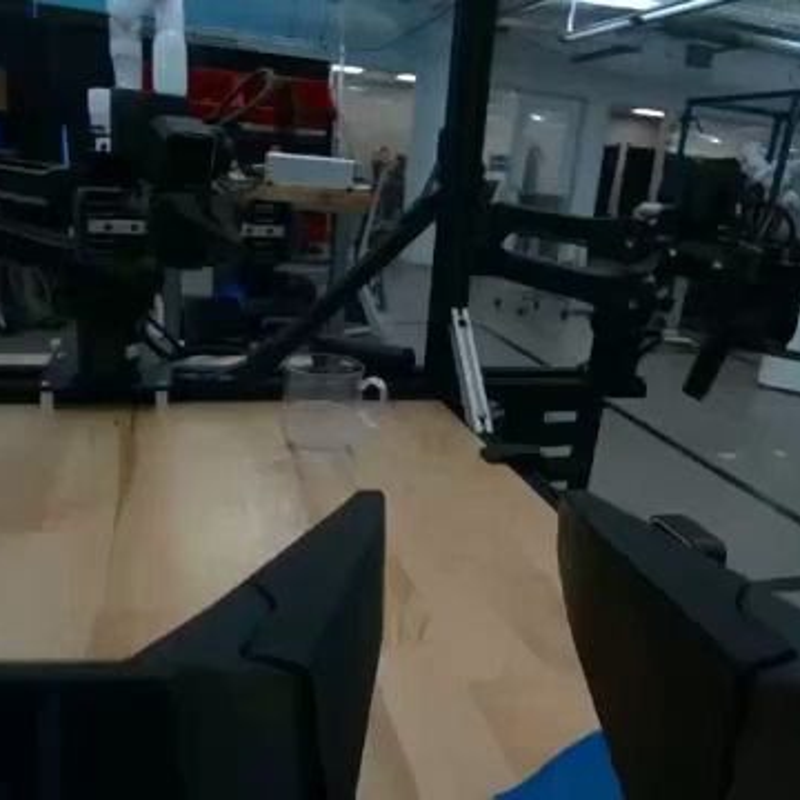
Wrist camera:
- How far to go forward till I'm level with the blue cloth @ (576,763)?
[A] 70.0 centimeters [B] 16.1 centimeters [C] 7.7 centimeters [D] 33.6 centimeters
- [B]
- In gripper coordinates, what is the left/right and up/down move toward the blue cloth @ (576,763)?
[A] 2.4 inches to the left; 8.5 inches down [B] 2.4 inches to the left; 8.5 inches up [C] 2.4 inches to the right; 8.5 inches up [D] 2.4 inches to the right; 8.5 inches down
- [D]
